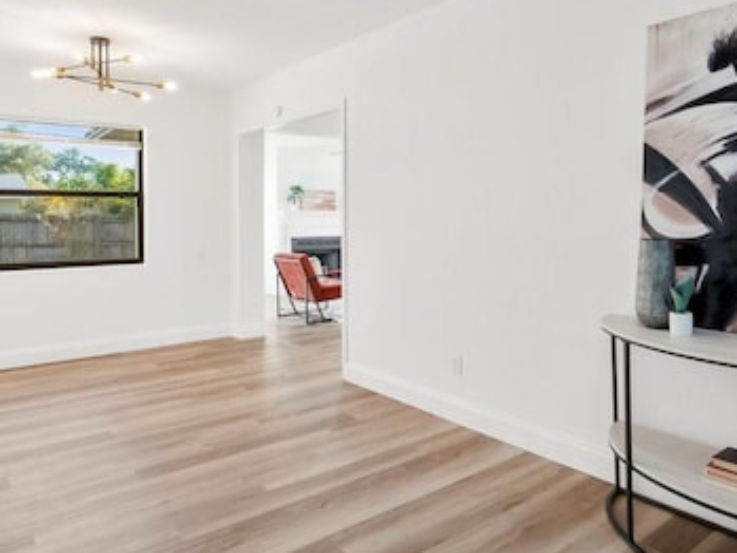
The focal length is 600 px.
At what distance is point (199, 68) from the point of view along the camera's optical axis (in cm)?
512

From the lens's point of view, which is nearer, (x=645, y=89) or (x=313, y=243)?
(x=645, y=89)

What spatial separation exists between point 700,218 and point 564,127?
2.66 ft

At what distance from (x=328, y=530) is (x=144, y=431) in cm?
162

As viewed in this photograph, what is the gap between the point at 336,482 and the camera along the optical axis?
2.96 m

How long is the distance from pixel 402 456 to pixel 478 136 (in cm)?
179

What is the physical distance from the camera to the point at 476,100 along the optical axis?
132 inches

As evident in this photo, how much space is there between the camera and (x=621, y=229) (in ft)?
8.83

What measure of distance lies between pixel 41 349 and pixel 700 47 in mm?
5302

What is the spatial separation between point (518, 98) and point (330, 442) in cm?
214

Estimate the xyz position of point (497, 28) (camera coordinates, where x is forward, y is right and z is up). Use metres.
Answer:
(3.21, 0.72, 1.38)

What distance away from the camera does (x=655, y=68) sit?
2.48 metres

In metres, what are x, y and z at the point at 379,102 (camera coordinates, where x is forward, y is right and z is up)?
(4.11, 0.08, 1.22)

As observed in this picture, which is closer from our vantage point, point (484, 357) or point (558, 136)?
point (558, 136)

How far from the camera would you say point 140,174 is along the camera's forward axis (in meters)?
5.76

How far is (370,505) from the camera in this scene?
8.94 feet

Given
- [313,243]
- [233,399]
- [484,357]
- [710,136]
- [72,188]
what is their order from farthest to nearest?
[313,243] > [72,188] > [233,399] > [484,357] > [710,136]

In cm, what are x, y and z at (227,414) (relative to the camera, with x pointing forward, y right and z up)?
(394, -88, -85)

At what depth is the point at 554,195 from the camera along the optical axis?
2972mm

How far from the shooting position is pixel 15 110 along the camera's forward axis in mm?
5012

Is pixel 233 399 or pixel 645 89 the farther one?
pixel 233 399

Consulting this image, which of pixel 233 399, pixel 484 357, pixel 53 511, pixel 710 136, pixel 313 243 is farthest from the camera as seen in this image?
pixel 313 243

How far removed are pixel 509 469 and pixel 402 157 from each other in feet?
6.58
